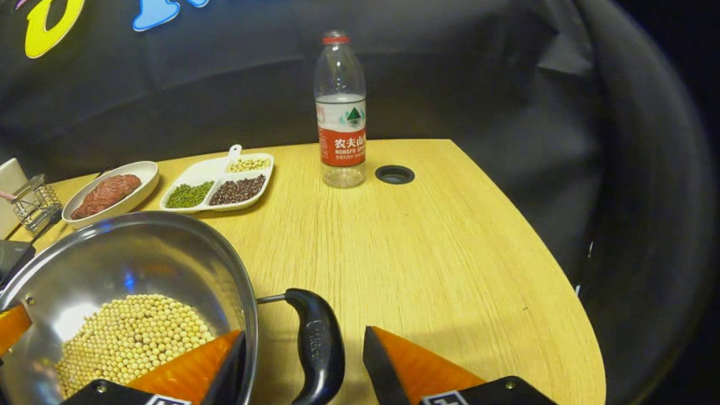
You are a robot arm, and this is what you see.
> How far away from the viewer does the pot @ (x=135, y=283) sit?
Roughly 183 millimetres.
> How far away from the viewer does the spot at pixel (x=97, y=153) sit?
Roughly 446 millimetres.
> How far away from the viewer does the bottle @ (x=341, y=111) sit?
Roughly 315 millimetres.
> How far away from the viewer does the spot at pixel (x=444, y=131) sit?
Roughly 510 millimetres.
> How far away from the viewer does the spot at pixel (x=227, y=115) sit?
Roughly 462 millimetres.
> How far away from the viewer does the spot at pixel (x=303, y=169) sit?
Roughly 425 millimetres.
> Compute the depth of the spot at pixel (x=247, y=182) in camera coordinates.
The spot at pixel (x=247, y=182) sits about 370 millimetres away.
